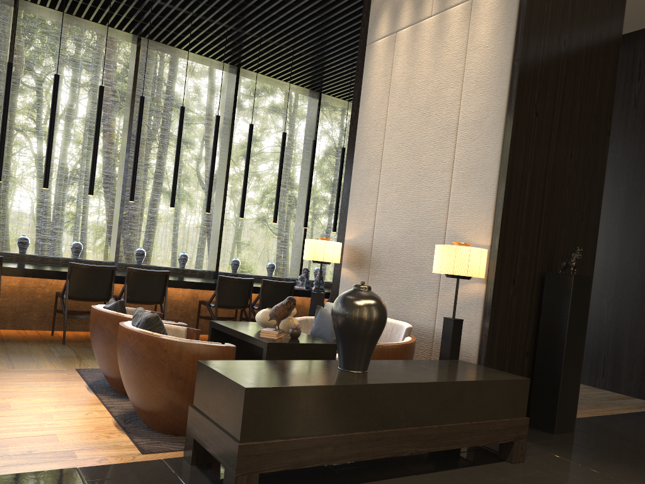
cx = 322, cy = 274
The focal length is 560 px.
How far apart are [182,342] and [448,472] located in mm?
1649

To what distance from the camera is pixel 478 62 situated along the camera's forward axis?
446 centimetres

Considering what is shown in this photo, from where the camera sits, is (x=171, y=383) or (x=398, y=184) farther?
(x=398, y=184)

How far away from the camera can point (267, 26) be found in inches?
271

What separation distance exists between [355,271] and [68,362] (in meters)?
2.76

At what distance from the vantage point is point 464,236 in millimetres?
4430

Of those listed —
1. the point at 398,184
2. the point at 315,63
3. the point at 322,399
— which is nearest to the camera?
the point at 322,399

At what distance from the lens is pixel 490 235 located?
13.8 ft

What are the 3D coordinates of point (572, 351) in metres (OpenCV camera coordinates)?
(1.89, 0.58, 4.23)

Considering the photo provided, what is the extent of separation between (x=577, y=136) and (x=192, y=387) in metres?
3.59

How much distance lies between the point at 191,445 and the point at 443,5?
4167mm

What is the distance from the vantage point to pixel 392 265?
5.14 m

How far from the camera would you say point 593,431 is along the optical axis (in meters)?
4.41

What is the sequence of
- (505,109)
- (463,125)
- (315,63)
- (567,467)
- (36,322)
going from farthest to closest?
1. (315,63)
2. (36,322)
3. (463,125)
4. (505,109)
5. (567,467)

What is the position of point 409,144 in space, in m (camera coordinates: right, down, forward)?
(0.79, -1.19, 5.08)

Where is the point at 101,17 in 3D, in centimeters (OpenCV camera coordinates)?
(-284, -332, 718)

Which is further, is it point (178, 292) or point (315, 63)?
point (315, 63)

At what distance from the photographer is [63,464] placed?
2652mm

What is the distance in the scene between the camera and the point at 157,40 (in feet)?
25.6

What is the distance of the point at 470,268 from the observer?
12.8 feet

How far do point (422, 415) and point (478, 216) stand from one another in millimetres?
1940

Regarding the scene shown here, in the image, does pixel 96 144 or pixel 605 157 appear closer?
pixel 605 157

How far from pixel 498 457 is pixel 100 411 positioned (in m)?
2.52
